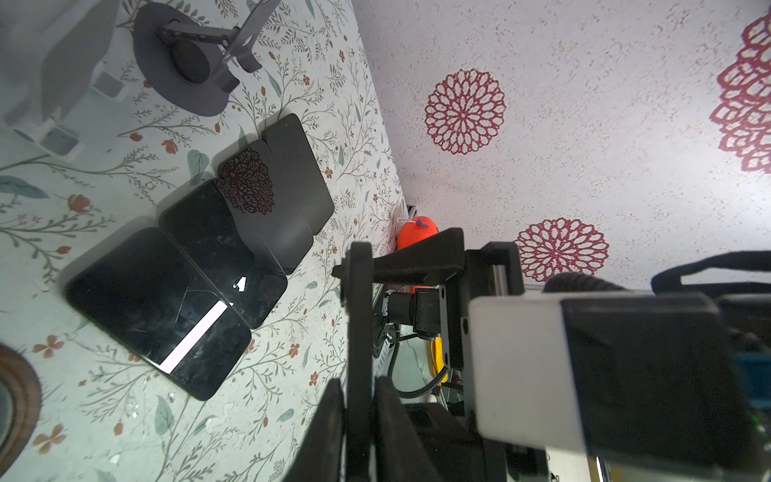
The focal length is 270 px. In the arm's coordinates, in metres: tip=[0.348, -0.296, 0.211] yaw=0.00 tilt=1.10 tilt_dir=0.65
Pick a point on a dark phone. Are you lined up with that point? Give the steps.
Dark phone: pixel (143, 293)
Spot straight below the gripper: (128, 327)
Error right in the picture ≈ 0.007 m
Error up in the picture ≈ 0.023 m
Picture right, in the arm's axes = (cos(yaw), sin(yaw)) = (cos(0.00), sin(0.00)) = (1.000, 0.000)
Picture up, in the arm's axes = (-sin(yaw), cos(yaw)) = (0.000, 1.000)
Move = error right × picture right + error up × picture up = 0.007 × (1.000, 0.000) + 0.023 × (0.000, 1.000) = (0.007, 0.023) m
Target = tip + move = (0.348, -0.296) + (0.007, 0.023) = (0.355, -0.273) m
Distance to move = √(0.007² + 0.023²) = 0.024 m
Lined up (within 0.02 m)? 0.024 ≥ 0.02, so no
